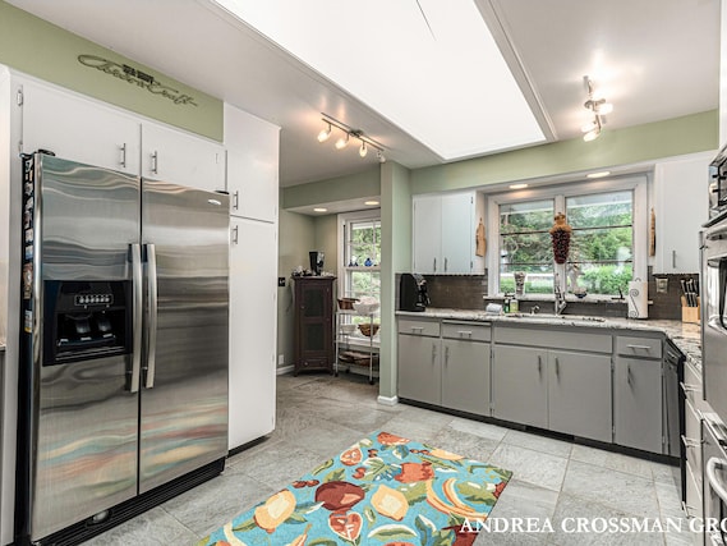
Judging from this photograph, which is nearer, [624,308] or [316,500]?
[316,500]

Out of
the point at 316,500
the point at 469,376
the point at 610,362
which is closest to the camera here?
the point at 316,500

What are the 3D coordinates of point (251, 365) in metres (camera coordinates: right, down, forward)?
(-0.86, 0.71, 2.90)

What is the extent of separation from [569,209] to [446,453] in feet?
8.56

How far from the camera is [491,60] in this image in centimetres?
264

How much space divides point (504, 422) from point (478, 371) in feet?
1.61

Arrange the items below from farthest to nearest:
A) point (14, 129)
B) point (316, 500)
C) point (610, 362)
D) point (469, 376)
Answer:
1. point (469, 376)
2. point (610, 362)
3. point (316, 500)
4. point (14, 129)

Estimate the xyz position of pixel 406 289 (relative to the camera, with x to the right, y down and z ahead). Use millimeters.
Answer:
(479, 179, 3979)

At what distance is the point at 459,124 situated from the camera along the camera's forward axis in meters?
3.62

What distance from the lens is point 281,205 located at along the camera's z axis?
17.4 feet

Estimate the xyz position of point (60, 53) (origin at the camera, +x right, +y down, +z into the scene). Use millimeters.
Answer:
(-1562, -1139, 1991)

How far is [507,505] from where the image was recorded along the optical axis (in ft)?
6.98

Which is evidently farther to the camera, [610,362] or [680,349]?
[610,362]

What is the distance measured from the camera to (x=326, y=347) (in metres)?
5.24

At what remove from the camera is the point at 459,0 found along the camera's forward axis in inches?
81.2

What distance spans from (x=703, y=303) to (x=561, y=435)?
2.16 meters

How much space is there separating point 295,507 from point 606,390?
2.41m

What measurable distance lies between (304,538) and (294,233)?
4200 millimetres

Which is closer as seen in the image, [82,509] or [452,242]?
[82,509]

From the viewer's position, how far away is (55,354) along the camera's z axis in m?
1.81

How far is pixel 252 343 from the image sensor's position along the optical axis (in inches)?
115

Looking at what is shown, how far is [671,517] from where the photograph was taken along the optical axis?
1971mm

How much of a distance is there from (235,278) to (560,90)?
8.70 feet
